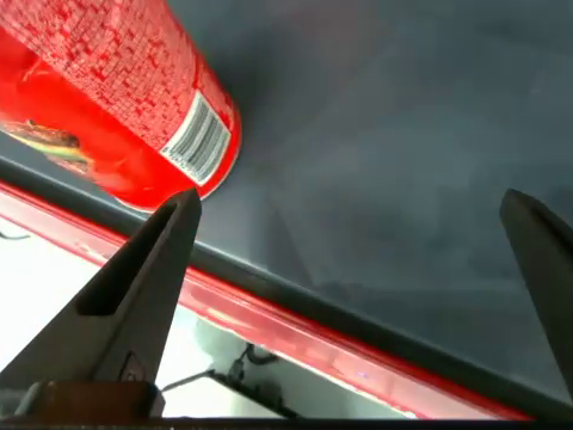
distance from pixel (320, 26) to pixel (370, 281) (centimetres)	12.2
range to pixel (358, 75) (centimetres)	17.3
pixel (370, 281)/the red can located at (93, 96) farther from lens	pixel (370, 281)
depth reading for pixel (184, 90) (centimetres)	13.0
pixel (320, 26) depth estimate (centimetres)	18.5
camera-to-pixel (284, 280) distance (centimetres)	15.4
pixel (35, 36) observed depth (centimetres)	8.8
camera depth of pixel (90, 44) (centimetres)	9.7
